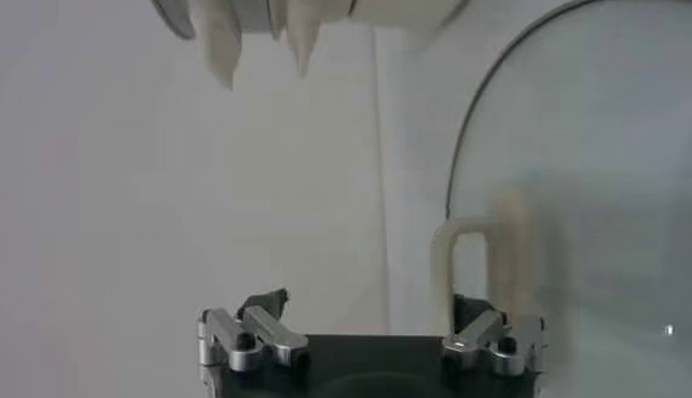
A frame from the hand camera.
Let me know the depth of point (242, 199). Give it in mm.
approx. 590mm
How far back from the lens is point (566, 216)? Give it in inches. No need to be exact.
approx. 8in
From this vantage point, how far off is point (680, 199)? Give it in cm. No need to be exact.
approx. 15cm
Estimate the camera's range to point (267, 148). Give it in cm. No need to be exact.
approx. 60cm
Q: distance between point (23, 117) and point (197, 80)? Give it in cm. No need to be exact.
approx. 25cm
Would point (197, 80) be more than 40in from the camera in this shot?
no
